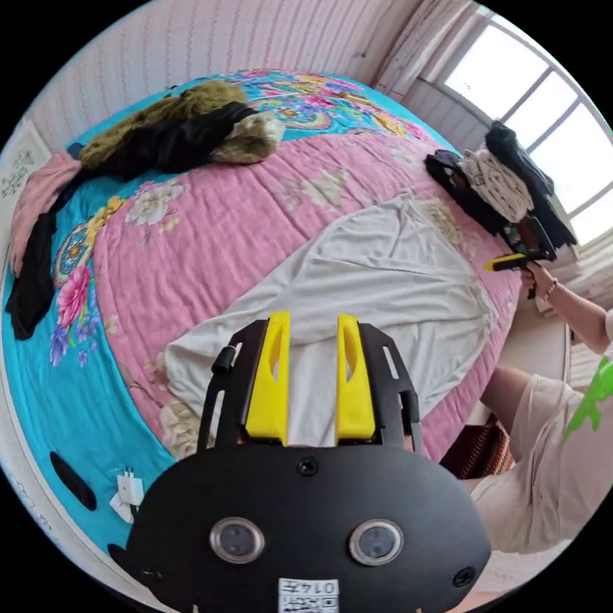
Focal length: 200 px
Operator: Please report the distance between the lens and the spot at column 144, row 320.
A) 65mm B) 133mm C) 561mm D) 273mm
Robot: D
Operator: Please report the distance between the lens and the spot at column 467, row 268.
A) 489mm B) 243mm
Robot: A
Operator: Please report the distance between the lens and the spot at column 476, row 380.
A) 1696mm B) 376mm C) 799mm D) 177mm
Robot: B
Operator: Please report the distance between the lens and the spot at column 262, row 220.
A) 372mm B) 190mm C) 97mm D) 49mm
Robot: A
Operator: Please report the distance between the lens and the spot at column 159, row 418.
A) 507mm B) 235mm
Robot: B
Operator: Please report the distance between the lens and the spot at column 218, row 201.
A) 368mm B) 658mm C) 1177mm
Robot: A
